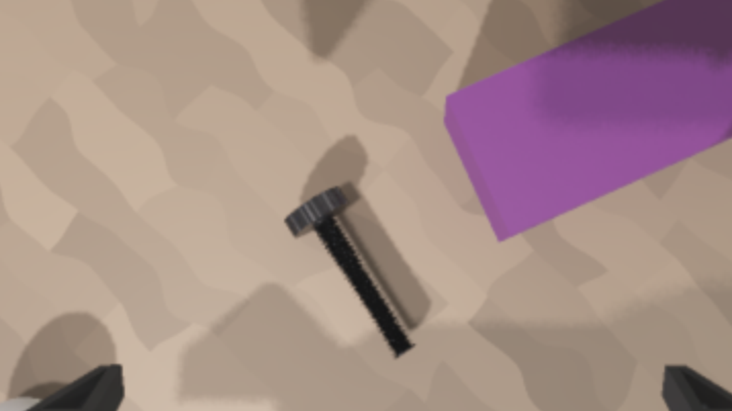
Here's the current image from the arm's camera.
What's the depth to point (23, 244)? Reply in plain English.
From where the picture was taken, point (23, 244) is about 20.6 cm away.
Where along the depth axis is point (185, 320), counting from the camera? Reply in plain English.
Point (185, 320) lies at roughly 20.2 cm from the camera.
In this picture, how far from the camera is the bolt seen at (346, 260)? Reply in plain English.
As far as I can tell, the bolt seen at (346, 260) is 19.1 cm from the camera.
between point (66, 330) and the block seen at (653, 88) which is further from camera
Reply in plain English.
Of the two, point (66, 330) and the block seen at (653, 88), the farther is point (66, 330).
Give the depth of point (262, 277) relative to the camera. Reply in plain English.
Point (262, 277) has a depth from the camera of 20.1 cm.
